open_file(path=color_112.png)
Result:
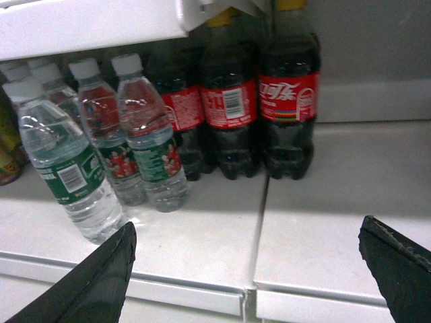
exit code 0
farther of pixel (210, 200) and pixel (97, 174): Pixel (210, 200)
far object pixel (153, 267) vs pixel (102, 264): Pixel (153, 267)
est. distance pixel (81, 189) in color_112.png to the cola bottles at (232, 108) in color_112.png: 22 centimetres
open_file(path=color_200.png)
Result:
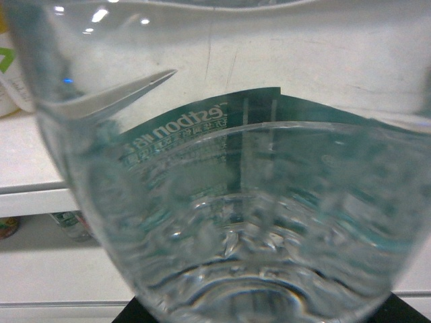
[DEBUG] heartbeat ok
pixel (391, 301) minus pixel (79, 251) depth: -47 centimetres
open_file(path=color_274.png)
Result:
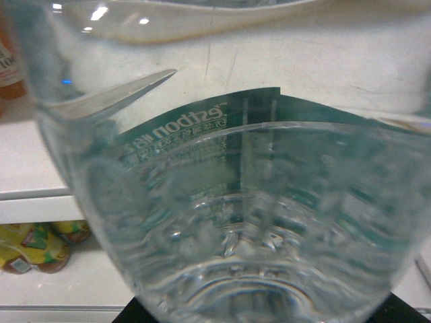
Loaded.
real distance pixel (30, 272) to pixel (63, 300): 11 centimetres
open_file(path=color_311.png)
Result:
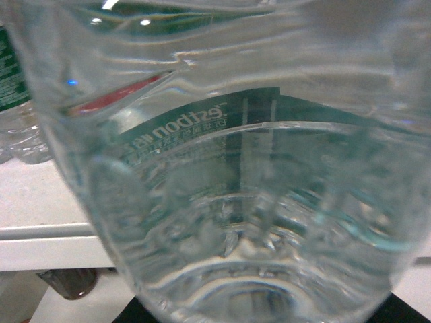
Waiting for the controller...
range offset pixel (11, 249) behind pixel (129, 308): 13 centimetres
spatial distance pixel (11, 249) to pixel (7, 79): 13 centimetres
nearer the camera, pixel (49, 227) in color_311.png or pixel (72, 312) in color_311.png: Pixel (49, 227) in color_311.png
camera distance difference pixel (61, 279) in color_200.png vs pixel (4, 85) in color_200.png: 17 centimetres
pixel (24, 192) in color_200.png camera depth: 27 centimetres
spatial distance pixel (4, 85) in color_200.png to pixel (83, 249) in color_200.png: 35 centimetres
